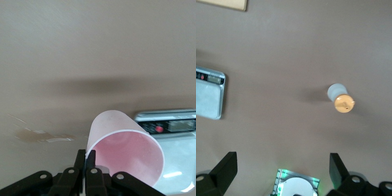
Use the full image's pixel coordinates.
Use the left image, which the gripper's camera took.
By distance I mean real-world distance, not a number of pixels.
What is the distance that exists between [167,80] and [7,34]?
0.979ft

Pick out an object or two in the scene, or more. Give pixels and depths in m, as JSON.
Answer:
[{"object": "pink cup", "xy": [126, 153], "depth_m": 0.213}]

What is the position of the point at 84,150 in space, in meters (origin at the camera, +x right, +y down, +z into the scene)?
(-0.013, 0.053, 0.160)

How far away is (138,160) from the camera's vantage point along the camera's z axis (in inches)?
7.54

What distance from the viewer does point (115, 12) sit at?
26.5 cm

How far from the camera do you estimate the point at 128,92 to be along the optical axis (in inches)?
12.25

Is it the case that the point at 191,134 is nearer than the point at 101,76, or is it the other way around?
the point at 101,76

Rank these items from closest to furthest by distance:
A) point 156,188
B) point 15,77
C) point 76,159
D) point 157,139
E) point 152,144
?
point 76,159 < point 152,144 < point 15,77 < point 157,139 < point 156,188

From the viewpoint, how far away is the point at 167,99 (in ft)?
1.073

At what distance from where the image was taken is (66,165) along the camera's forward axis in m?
0.343

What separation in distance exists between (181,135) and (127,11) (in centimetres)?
26.0

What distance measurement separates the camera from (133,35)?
0.280 meters

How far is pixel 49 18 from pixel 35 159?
0.275 metres

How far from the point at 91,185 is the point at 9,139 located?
0.274m

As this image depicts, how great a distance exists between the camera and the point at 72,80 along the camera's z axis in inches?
11.39

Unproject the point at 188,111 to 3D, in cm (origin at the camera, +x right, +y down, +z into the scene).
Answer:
(18.3, 2.8, 31.9)

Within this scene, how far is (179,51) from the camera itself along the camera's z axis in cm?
30.0

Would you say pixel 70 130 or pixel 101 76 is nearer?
pixel 101 76
